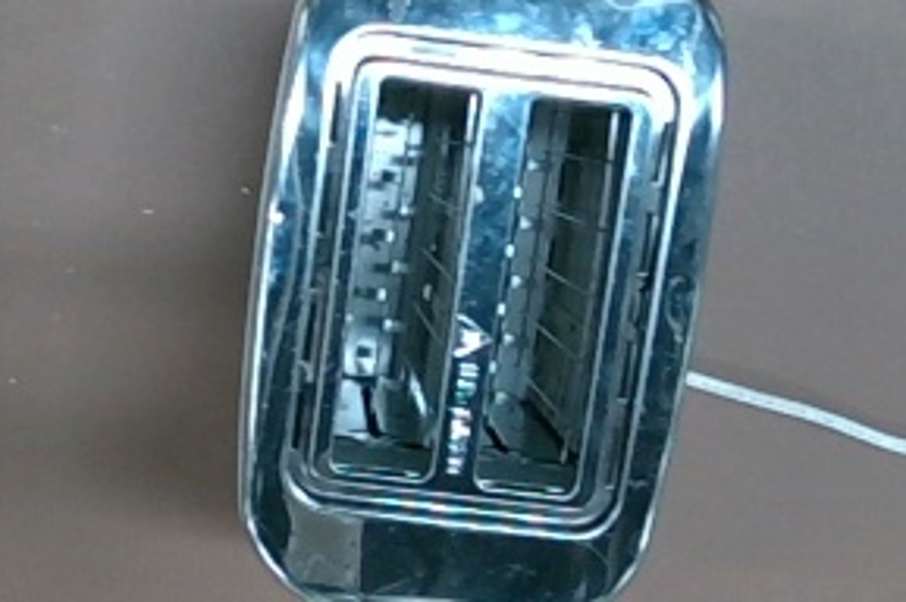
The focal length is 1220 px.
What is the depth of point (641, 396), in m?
0.43
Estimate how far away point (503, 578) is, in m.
0.43
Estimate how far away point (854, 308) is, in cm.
60.2
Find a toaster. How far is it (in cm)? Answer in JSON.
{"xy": [481, 308], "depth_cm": 42.4}
